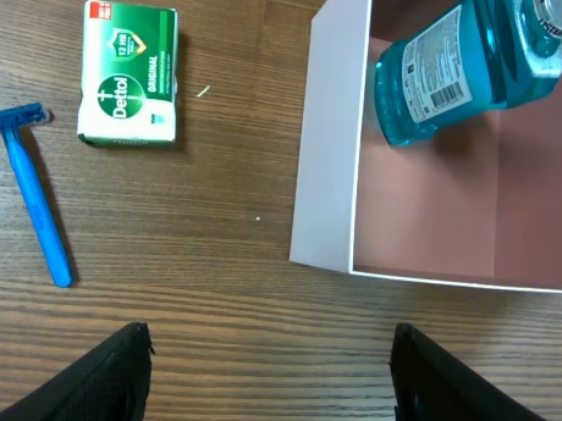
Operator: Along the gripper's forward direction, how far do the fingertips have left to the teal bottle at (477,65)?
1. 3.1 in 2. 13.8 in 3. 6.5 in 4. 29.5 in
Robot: 3.
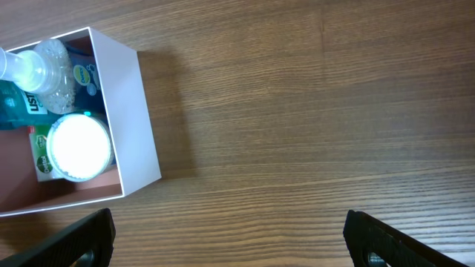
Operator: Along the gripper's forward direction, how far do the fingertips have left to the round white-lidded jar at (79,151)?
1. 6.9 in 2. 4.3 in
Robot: 1.
